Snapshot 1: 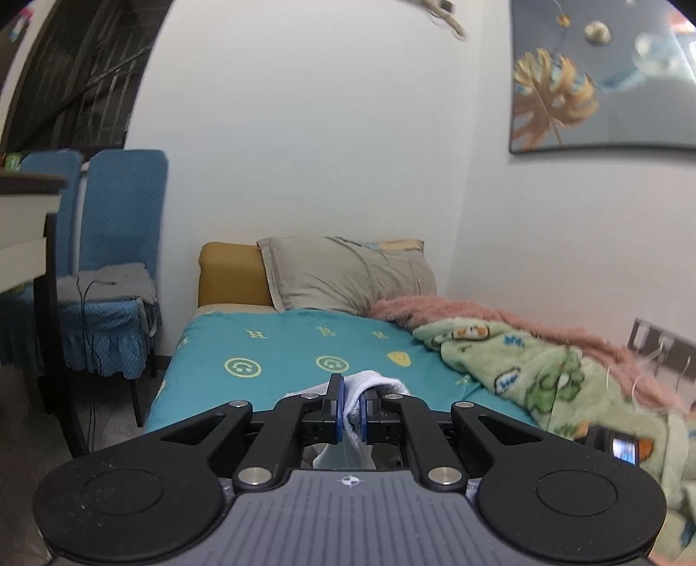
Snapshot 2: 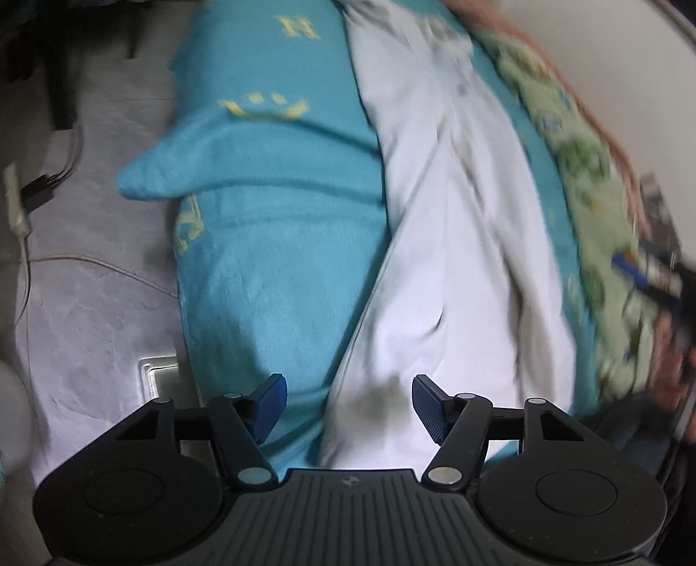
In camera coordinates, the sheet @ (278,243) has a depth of 20.6 centimetres.
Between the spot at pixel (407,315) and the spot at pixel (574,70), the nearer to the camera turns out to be the spot at pixel (407,315).
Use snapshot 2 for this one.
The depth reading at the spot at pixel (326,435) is 17.8 centimetres.
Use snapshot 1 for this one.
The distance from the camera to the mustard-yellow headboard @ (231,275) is 107.4 centimetres.
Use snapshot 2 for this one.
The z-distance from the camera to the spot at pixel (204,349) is 19.7 centimetres.
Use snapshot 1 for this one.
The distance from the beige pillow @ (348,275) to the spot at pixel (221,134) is 75.2 centimetres.
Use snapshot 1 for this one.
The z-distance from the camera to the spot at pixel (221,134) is 107.6 centimetres.
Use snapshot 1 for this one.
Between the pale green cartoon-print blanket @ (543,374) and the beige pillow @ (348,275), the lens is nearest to the pale green cartoon-print blanket.
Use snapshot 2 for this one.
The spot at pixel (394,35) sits 32.9 centimetres from the camera.
